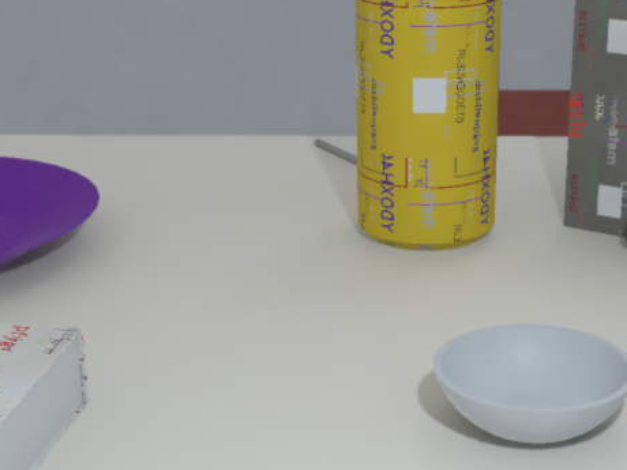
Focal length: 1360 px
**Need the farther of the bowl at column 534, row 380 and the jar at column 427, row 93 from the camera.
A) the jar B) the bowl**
A) the jar

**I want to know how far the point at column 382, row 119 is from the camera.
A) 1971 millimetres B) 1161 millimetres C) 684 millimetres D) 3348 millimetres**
C) 684 millimetres

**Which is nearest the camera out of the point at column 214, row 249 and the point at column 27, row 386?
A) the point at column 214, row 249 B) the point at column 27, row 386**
B) the point at column 27, row 386

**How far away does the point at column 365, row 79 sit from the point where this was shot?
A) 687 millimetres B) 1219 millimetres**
A) 687 millimetres

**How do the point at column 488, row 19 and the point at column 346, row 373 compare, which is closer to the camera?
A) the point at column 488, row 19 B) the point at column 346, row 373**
B) the point at column 346, row 373

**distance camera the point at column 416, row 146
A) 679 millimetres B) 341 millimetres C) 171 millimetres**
A) 679 millimetres

